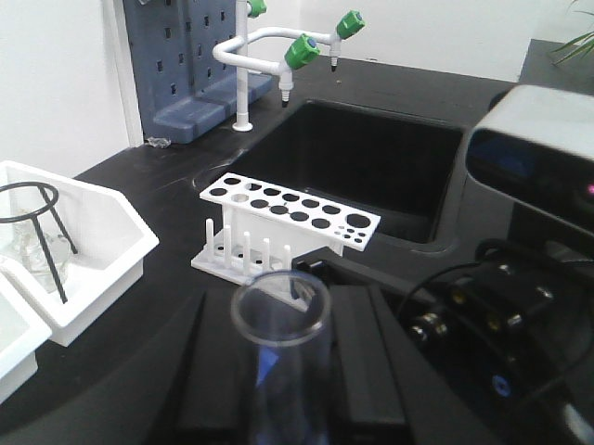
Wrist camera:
Q: Tell me: the spot at (x=192, y=361) or the spot at (x=449, y=188), which is nearer the camera?
A: The spot at (x=192, y=361).
Q: Tell me: the spot at (x=74, y=340) or the spot at (x=298, y=427), which is nearer the camera?
A: The spot at (x=298, y=427).
Q: Tell me: the spot at (x=587, y=223) or the spot at (x=432, y=313), which is nearer the camera?
A: The spot at (x=587, y=223).
